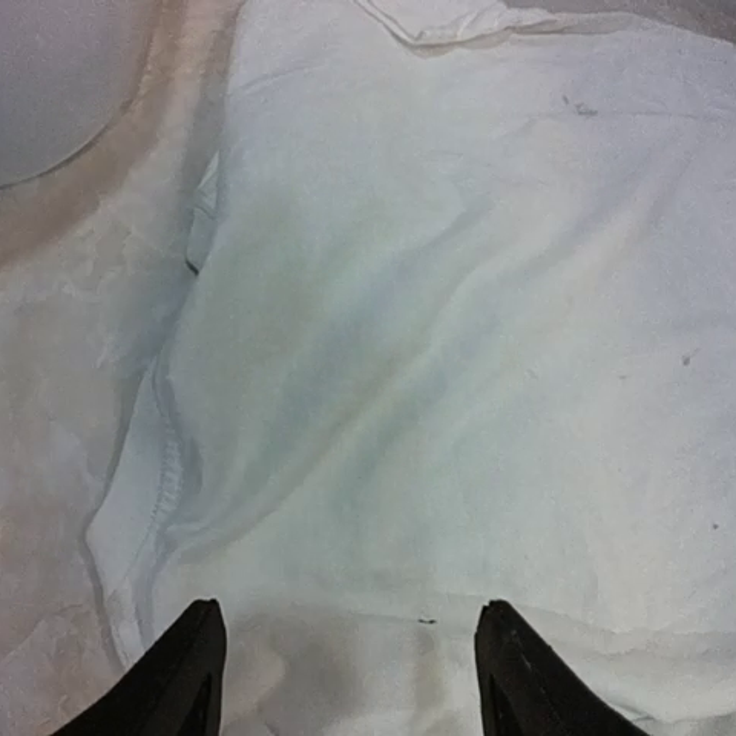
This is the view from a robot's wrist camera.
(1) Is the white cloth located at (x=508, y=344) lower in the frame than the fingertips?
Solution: No
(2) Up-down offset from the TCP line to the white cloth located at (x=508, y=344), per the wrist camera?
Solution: Up 8 mm
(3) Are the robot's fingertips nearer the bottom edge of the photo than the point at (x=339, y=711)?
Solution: No
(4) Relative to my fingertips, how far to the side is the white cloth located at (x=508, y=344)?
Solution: Right 63 mm
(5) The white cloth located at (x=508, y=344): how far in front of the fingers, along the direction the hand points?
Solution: ~123 mm
